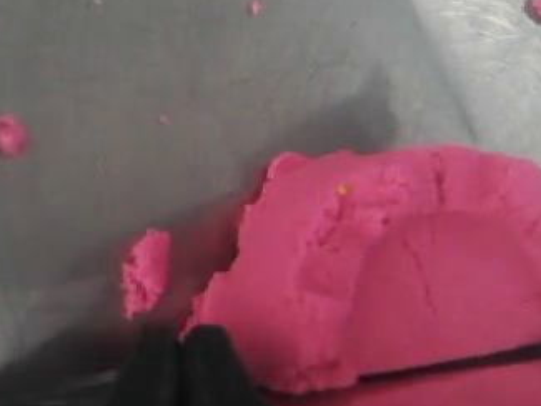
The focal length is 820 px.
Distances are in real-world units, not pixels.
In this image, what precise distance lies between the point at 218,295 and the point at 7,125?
0.146 ft

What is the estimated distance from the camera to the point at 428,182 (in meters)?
0.135

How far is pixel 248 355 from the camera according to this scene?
12.6cm

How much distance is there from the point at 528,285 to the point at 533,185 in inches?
0.65

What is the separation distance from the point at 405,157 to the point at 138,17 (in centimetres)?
5.3

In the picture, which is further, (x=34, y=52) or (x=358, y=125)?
(x=358, y=125)

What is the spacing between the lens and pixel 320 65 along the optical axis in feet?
0.536

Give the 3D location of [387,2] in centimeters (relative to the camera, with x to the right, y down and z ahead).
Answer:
(2.4, -4.2, 17.4)

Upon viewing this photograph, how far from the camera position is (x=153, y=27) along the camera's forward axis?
0.147 meters

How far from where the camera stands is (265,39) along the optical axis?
15.8 cm

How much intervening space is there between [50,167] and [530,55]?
4.42 inches

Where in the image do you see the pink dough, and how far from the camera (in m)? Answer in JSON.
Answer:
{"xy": [423, 257], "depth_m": 0.136}

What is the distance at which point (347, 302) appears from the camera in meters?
0.125

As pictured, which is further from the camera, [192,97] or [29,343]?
[192,97]

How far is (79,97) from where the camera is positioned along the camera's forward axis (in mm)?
138

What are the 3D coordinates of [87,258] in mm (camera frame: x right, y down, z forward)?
(-30, 9, 134)

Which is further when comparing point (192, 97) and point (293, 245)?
point (192, 97)

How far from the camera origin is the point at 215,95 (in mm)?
151
